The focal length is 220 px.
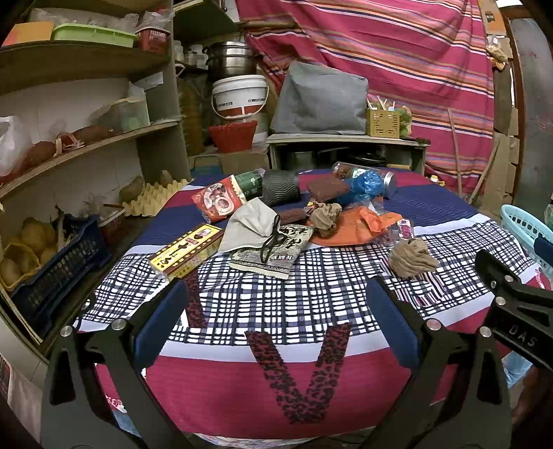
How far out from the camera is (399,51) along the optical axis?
86.1 centimetres

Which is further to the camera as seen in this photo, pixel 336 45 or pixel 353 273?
pixel 336 45

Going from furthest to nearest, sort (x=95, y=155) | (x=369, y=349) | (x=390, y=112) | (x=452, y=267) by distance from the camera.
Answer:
(x=390, y=112), (x=95, y=155), (x=452, y=267), (x=369, y=349)

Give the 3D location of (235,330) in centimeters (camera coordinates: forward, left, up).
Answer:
(19.7, 4.1, -10.7)

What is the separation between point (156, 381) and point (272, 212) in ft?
0.848

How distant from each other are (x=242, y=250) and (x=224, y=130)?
2.349 ft

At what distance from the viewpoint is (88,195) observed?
52.2cm

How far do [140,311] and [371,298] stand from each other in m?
0.109

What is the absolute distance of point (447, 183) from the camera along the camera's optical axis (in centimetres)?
121.2

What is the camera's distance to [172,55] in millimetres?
609

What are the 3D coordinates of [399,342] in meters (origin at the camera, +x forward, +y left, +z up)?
(0.068, -0.049, -0.048)

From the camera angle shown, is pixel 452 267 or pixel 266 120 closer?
pixel 452 267

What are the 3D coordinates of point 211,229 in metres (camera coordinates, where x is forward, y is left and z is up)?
(0.339, 0.104, -0.008)

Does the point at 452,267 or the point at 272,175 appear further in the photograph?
the point at 272,175

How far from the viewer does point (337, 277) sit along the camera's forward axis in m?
0.250

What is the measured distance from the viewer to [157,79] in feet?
2.149

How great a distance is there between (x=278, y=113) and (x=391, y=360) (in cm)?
113.0

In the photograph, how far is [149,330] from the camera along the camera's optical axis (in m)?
0.066

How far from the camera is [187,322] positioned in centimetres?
20.4

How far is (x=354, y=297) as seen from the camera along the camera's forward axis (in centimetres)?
21.6

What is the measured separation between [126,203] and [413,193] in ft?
3.066

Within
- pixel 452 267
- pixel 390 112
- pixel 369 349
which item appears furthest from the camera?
pixel 390 112

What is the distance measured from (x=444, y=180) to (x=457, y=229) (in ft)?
4.349
